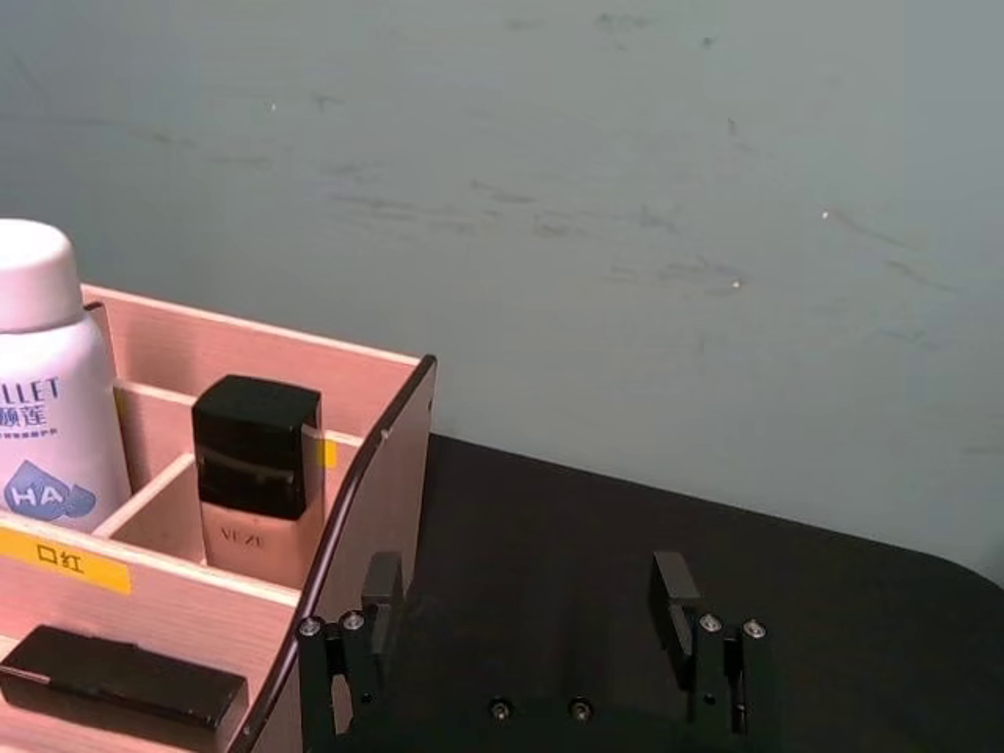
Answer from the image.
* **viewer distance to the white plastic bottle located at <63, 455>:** 212 mm.
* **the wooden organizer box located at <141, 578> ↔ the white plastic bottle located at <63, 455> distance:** 54 mm.
